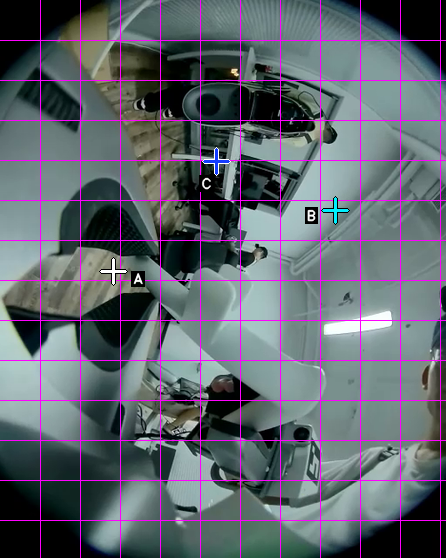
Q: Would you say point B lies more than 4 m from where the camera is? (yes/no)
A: no
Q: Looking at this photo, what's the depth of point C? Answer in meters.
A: 1.19 m
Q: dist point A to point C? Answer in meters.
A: 1.58 m
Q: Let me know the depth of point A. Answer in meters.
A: 1.03 m
